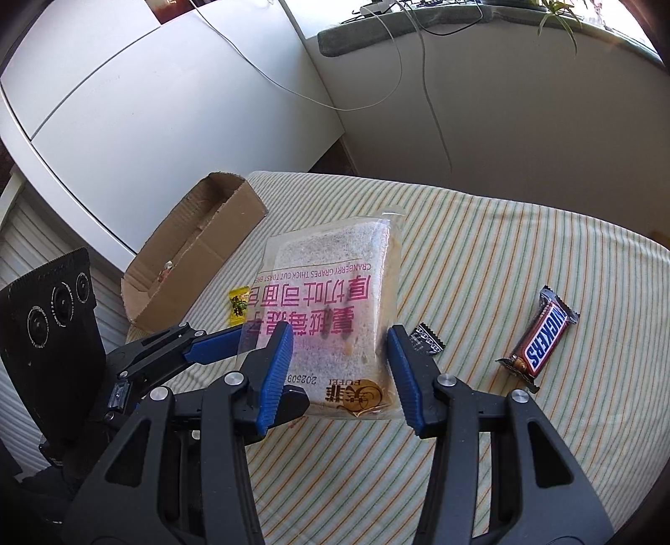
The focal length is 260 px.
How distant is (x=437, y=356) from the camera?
6.76 inches

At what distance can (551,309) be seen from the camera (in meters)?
0.133

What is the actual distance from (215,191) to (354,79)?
0.424 metres

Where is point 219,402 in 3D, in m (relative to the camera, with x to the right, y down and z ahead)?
(-0.034, 0.040, 0.062)

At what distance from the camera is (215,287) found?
1.023ft

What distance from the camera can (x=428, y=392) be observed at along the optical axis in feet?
0.233

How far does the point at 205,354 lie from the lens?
14.0 cm

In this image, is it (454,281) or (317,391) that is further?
(454,281)

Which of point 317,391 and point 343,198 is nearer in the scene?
point 317,391

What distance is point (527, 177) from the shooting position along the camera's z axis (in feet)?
1.451

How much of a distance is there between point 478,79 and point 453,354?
1.641ft

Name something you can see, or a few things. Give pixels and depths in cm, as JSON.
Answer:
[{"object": "small black packet", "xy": [427, 338], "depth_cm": 18.0}, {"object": "bread packet", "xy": [335, 294], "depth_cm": 12.6}, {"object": "open cardboard box", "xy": [189, 260], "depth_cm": 28.4}]

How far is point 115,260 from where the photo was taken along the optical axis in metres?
0.323

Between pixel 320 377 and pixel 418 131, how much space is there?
60.9cm

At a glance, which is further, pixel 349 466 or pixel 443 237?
pixel 443 237

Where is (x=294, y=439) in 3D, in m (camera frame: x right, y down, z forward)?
(-0.034, 0.139, 0.170)

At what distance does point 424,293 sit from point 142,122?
0.494 metres

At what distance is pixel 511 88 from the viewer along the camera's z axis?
0.317 m
